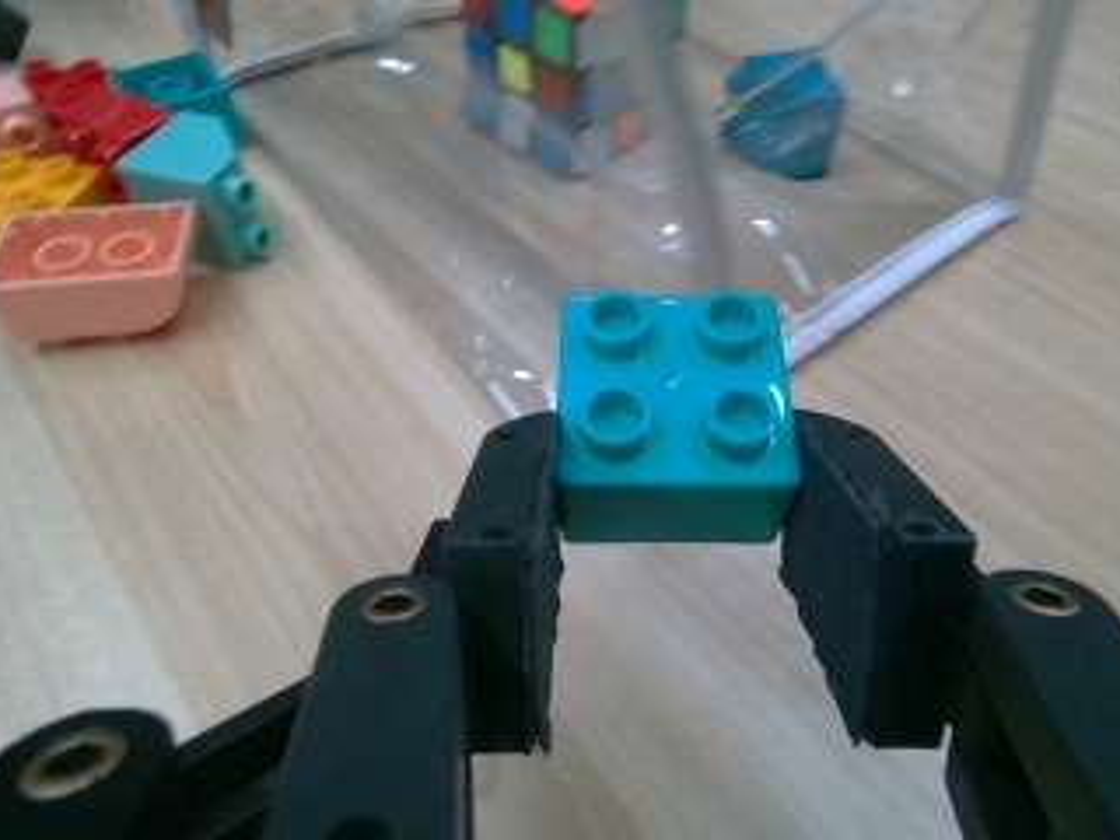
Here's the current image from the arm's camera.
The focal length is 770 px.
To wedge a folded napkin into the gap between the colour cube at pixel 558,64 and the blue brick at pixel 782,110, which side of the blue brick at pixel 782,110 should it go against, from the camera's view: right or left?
Left

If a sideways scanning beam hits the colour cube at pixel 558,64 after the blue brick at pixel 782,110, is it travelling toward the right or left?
Left

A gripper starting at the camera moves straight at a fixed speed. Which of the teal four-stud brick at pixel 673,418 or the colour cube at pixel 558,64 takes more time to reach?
The colour cube

